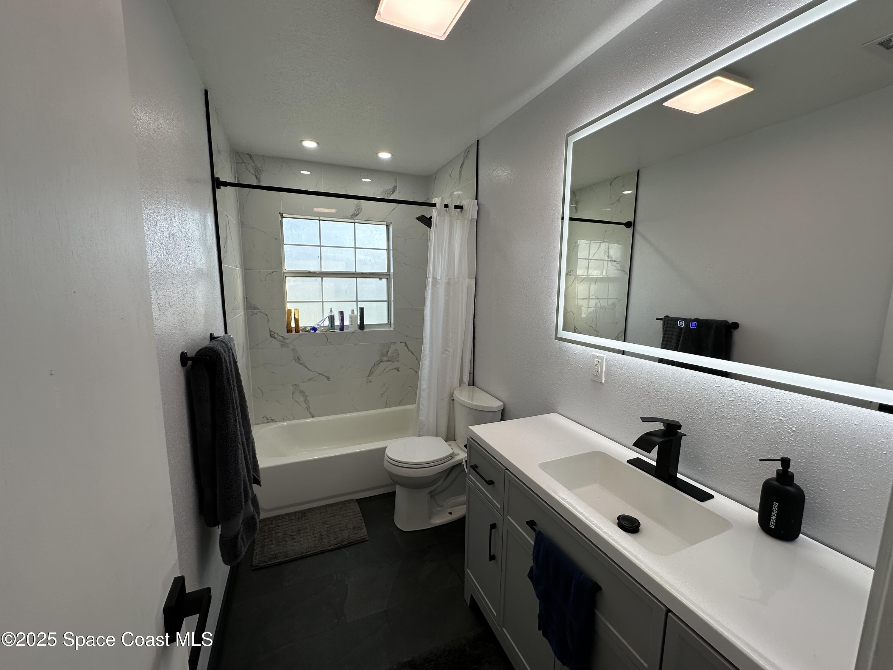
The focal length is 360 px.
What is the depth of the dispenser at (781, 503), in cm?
91.3
